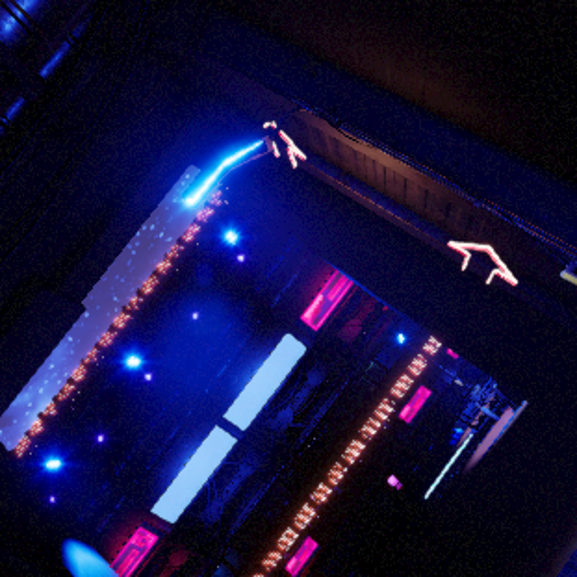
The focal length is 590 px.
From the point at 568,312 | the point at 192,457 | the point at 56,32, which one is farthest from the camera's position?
the point at 192,457

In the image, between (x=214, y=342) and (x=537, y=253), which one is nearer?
(x=537, y=253)

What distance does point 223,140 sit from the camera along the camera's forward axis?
17.1 meters

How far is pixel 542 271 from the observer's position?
29.1 feet

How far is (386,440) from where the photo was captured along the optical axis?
39.0m

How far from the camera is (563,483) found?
11.1 meters

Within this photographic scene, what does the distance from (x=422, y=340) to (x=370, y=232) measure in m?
25.3

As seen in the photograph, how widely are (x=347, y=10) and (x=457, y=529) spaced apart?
14.8 metres

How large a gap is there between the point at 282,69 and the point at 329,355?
20.0 meters

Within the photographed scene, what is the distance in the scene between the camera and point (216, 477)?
89.5 ft

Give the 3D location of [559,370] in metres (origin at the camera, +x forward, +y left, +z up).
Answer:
(15.85, -6.49, -1.95)

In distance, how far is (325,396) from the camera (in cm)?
2712

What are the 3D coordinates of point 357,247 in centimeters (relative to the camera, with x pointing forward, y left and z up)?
(1812, -192, 125)

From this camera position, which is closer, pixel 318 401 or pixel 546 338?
pixel 546 338

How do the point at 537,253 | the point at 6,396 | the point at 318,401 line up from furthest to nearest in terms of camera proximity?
the point at 318,401 > the point at 6,396 > the point at 537,253

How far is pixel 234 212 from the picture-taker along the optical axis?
145ft

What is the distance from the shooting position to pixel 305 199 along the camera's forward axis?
17.1m

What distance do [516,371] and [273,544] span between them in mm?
24290

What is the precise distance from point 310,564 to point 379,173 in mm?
33760

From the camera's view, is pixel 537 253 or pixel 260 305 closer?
pixel 537 253

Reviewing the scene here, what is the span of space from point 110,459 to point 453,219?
22.0 metres

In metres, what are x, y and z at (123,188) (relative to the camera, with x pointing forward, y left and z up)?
(11.55, 3.37, 2.03)

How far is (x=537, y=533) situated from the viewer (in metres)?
10.5
